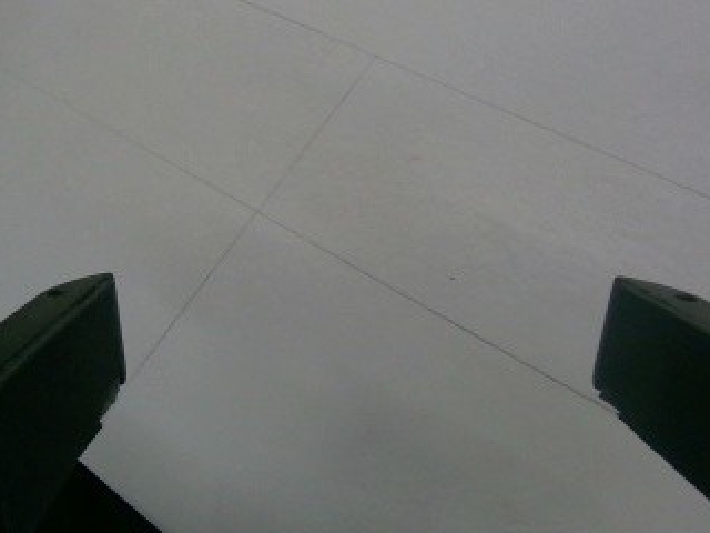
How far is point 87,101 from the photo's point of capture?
21.1 centimetres

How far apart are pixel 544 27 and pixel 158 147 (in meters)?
0.181

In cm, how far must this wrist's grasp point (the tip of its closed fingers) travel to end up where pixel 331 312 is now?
6.3

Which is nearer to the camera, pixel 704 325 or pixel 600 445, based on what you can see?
pixel 704 325

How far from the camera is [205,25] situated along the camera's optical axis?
0.746ft

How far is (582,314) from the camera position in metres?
0.176

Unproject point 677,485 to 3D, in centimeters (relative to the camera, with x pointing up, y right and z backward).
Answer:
(-6.7, 9.8, -15.5)

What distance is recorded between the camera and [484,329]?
0.173 metres

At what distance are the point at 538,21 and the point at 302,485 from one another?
0.721ft

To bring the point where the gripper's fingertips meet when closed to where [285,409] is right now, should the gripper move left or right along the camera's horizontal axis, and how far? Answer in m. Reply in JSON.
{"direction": "left", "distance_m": 0.022}

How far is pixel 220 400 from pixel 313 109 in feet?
0.415

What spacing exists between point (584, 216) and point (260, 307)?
0.415 feet

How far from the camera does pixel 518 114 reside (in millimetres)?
207

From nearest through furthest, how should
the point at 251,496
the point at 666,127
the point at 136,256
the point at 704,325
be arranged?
the point at 704,325
the point at 251,496
the point at 136,256
the point at 666,127

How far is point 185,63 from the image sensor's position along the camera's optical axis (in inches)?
8.62

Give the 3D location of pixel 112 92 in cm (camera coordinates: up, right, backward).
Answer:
(8.1, -11.3, -21.3)

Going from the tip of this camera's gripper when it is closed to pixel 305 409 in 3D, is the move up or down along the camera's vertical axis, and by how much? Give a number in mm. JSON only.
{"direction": "down", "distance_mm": 40}

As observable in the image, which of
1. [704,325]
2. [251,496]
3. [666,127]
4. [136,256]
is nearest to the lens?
[704,325]

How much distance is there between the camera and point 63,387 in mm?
67

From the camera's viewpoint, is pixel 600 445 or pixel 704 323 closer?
pixel 704 323

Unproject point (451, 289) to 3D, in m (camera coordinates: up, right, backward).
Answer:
(-0.008, 0.034, -0.178)

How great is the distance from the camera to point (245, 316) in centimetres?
17.4

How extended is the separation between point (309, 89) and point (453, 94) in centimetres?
6.2

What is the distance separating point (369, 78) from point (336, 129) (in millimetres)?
31

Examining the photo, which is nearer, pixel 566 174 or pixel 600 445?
pixel 600 445

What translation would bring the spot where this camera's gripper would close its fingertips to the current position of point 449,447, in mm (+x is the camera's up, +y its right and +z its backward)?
(-50, 32, -46)

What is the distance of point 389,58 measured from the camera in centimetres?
21.8
